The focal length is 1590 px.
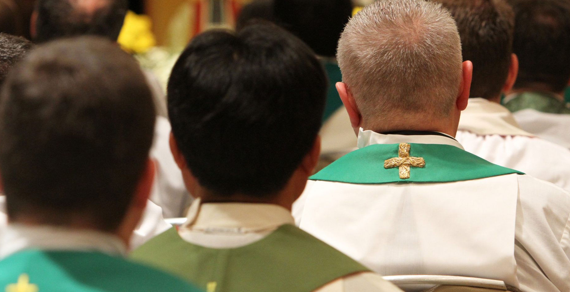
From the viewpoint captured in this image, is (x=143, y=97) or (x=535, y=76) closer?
(x=143, y=97)

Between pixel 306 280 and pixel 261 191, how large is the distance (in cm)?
24

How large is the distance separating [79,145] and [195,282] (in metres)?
0.83

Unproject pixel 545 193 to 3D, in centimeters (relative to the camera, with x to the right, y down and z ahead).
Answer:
(67, 12, 407)

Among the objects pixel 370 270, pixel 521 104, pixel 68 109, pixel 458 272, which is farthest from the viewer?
pixel 521 104

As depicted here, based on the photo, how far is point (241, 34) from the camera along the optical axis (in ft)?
10.4

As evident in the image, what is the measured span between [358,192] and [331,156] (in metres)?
3.50

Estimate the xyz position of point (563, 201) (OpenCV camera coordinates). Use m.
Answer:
(0.72, 0.14, 4.08)

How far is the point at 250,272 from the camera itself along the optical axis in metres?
2.90

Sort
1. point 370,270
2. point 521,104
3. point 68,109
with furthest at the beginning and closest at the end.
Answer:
1. point 521,104
2. point 370,270
3. point 68,109

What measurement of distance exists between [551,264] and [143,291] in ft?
6.35

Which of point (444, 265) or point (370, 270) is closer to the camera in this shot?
point (370, 270)

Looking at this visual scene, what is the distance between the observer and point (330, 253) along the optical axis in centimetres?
298

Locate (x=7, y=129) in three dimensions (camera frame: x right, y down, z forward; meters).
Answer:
(-0.39, -0.02, 2.22)

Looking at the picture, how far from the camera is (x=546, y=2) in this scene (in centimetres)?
707

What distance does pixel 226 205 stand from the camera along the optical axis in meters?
3.00

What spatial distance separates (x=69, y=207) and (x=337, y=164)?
2.30m

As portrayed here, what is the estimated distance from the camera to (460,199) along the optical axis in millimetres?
3934

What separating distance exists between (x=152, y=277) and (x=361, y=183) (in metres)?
1.94

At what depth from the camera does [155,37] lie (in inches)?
651

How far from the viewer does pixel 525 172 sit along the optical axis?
5.31 m

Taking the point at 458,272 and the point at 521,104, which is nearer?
the point at 458,272

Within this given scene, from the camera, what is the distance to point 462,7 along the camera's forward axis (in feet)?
18.5
